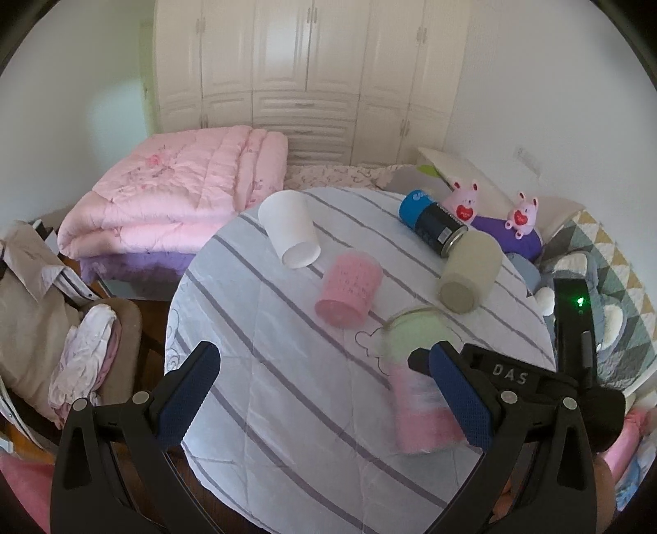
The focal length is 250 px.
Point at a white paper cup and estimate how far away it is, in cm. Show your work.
Position in the image: (283, 215)
Edges: (276, 192), (301, 267)
Apparent size = sqrt((301 - 276)**2 + (267 - 192)**2) = 79 px
True size ~ 10.3 cm
Distance = focal length * true size / apparent size = 250 * 10.3 / 79 = 32.6 cm
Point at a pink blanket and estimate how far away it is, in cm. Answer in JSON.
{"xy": [167, 197], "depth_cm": 69.6}
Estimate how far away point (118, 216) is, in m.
0.656
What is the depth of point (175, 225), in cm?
73.2
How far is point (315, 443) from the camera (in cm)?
18.2
